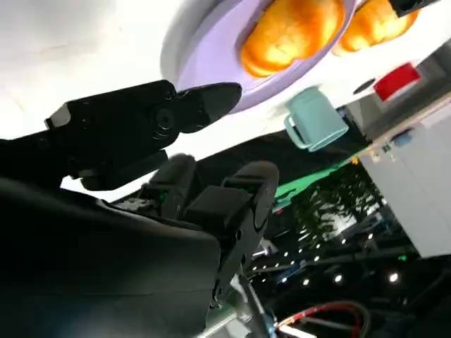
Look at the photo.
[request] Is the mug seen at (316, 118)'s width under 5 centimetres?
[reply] No
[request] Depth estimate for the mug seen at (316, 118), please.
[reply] The range from the camera to the mug seen at (316, 118) is 477 millimetres.
